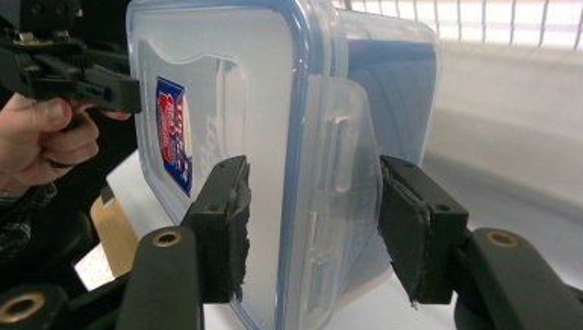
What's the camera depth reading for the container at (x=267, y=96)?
9.5 cm.

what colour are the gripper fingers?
Black

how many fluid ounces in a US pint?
16 fluid ounces

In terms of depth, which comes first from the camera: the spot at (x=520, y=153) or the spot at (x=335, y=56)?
The spot at (x=335, y=56).

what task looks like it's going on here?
A gripper is being used to grasp the edge of a plastic container.

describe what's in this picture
A clear plastic storage container with a blue-edged lid sits on its side between black gripper fingers, with a person's hand and another black device at the left.

